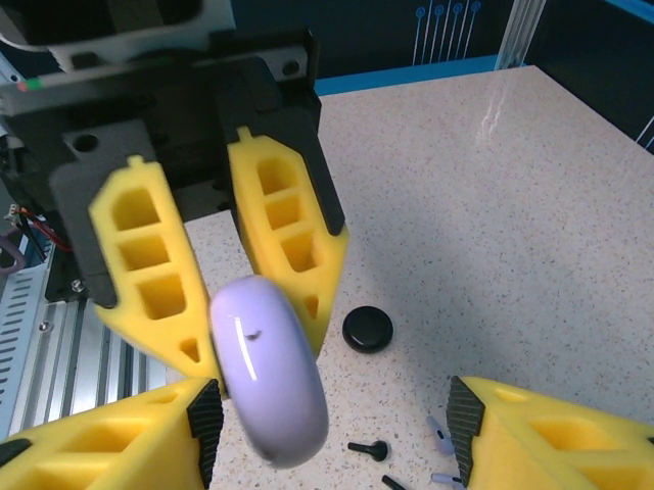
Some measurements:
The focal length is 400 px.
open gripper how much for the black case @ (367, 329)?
48 mm
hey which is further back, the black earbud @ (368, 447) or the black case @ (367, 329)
The black case
